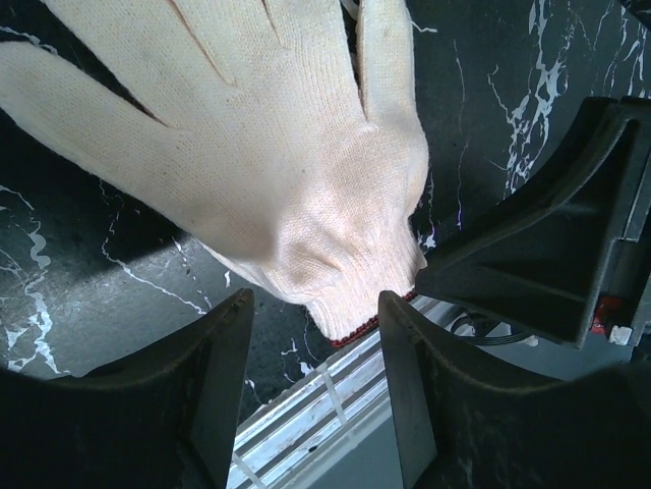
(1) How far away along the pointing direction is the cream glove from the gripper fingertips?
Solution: 5.2 cm.
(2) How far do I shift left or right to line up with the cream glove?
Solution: Left 1.1 cm.
